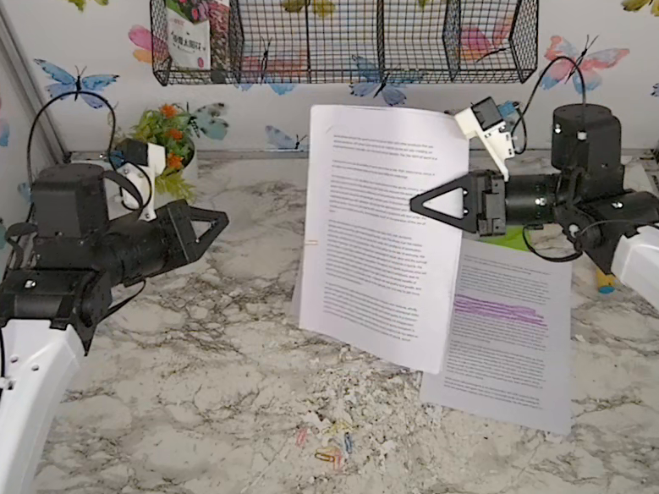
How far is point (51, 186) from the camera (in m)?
0.558
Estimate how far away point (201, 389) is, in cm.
93.6
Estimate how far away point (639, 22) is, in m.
1.040
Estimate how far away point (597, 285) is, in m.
1.041
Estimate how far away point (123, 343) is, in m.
0.982
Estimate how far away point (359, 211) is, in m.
0.782
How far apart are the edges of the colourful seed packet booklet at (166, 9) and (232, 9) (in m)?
0.113
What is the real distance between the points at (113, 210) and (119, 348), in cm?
28.9
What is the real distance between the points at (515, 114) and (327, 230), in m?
0.268
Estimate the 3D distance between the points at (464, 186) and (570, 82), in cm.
57.5
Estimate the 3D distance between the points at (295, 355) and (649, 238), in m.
0.553
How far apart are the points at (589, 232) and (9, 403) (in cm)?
52.0
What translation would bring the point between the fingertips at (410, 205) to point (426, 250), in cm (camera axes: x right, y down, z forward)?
1.9, 5.1, 0.2
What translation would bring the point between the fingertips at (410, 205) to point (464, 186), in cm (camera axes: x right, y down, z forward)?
5.6, -2.1, -3.1
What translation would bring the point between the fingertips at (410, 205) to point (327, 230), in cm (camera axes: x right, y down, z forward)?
-9.5, 3.0, 7.9
